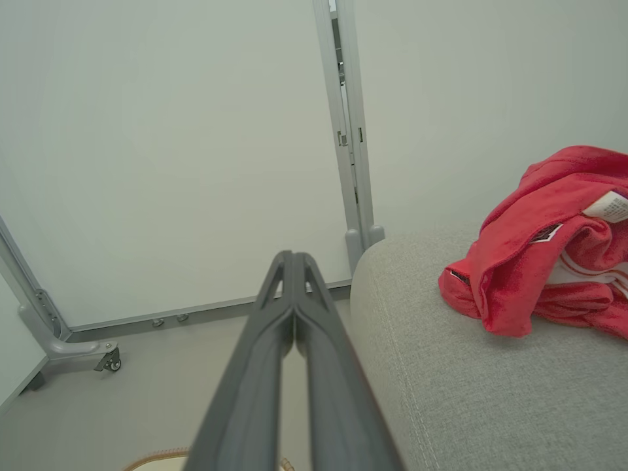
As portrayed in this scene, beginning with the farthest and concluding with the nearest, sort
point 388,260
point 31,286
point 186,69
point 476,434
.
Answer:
point 31,286
point 186,69
point 388,260
point 476,434

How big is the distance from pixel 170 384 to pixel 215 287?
11.07 inches

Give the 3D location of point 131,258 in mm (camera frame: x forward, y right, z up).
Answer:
(876, -530, -67)

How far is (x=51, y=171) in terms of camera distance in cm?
76.0

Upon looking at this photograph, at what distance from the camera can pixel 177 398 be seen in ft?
2.436

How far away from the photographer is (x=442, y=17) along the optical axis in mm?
709

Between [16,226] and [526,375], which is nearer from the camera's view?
[526,375]

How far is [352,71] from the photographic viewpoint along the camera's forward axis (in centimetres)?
73.9

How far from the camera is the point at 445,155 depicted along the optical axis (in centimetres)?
82.6

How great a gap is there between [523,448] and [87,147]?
0.959 meters

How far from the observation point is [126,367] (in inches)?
34.11

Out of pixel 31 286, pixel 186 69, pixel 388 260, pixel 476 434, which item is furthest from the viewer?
pixel 31 286

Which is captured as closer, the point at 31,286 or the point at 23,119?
the point at 23,119

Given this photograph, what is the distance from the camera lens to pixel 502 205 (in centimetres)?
35.3

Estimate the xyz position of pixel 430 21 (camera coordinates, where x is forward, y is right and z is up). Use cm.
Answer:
(71.0, 25.2, 46.3)

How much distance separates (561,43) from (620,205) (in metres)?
0.702

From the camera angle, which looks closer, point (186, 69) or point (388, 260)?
point (388, 260)

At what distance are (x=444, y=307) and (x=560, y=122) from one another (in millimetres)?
716

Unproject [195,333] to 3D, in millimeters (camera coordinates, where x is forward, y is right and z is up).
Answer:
(953, -365, -305)

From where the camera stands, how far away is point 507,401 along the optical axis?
0.265m

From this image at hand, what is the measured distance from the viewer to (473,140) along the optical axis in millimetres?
816

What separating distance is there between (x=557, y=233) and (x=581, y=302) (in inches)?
2.67

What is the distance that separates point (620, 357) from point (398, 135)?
2.063 ft
